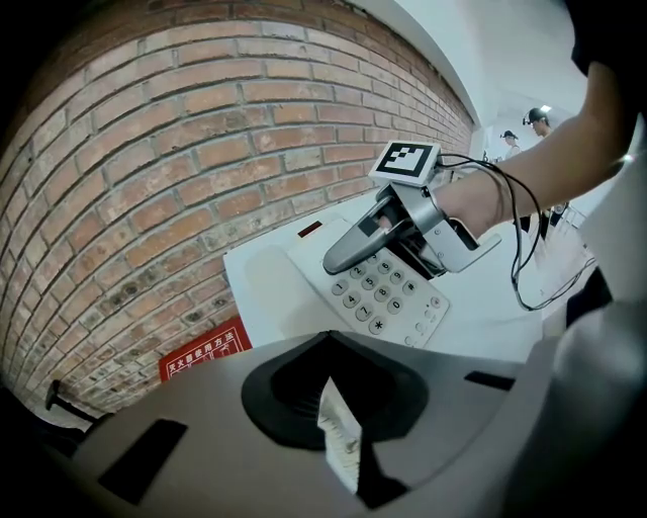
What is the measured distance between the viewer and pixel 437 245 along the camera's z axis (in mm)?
124

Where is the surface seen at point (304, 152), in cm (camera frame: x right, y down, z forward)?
(-5.3, -27.0, 34.8)

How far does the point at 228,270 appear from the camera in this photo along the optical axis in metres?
0.291

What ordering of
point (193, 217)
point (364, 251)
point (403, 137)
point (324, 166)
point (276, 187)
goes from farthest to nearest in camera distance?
point (403, 137), point (324, 166), point (276, 187), point (193, 217), point (364, 251)

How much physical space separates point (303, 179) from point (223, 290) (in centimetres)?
38.2

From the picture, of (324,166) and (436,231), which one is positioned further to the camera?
(324,166)

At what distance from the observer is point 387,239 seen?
147 mm

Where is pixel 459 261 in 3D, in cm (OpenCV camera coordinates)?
(12.0, 0.4, 11.1)

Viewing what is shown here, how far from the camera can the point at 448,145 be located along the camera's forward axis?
906mm

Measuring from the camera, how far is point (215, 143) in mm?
222

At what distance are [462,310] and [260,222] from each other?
1.500 ft

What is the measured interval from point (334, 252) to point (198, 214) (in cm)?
31.0

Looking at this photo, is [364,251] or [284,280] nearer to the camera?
[364,251]

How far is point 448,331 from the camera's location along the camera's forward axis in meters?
0.168

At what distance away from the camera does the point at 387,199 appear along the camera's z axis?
0.145 m

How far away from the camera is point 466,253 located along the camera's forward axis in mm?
108

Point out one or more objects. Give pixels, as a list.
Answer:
- keypad (389, 298)

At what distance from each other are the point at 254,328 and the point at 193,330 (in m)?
0.371
